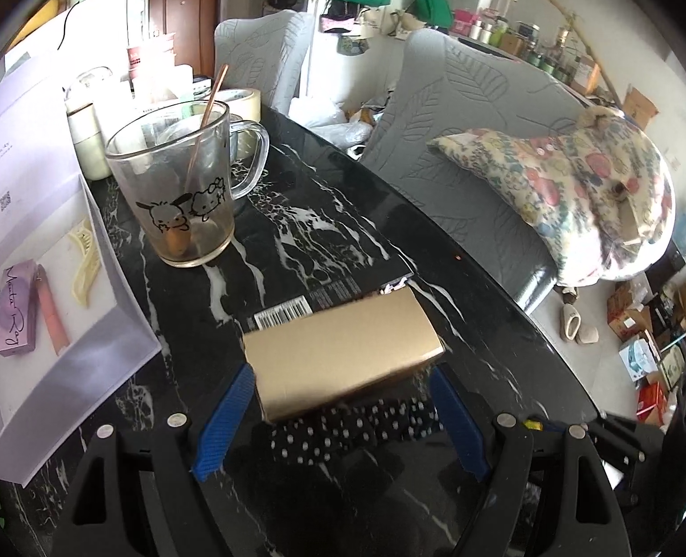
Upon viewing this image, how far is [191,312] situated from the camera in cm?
17.1

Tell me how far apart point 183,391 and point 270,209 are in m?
0.171

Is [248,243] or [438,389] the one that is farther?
[248,243]

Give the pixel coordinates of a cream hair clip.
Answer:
(87, 260)

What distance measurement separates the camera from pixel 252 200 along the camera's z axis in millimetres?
247

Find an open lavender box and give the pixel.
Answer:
(86, 367)

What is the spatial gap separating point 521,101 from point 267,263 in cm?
42.8

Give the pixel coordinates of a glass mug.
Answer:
(183, 184)

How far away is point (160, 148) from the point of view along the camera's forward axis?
0.104 m

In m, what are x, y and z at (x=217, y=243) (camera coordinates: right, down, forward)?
(-0.094, -0.027, 0.190)

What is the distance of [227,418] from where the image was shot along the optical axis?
8.0cm

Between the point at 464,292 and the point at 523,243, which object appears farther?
the point at 523,243

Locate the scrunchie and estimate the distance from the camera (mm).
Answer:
(348, 427), 124 mm

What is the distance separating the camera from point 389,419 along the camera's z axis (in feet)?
0.416

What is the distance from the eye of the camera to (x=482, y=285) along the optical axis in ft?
0.731

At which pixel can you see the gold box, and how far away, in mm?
(340, 352), 131 mm

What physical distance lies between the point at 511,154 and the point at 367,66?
6.678 feet

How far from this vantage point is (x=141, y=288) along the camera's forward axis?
17.4cm

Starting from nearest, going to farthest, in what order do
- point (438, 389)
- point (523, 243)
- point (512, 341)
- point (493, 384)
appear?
point (438, 389), point (493, 384), point (512, 341), point (523, 243)

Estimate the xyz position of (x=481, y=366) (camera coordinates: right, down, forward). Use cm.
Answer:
(10.3, 6.4, 17.6)

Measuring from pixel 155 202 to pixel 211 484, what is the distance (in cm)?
16.6

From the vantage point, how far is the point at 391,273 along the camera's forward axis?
181 millimetres
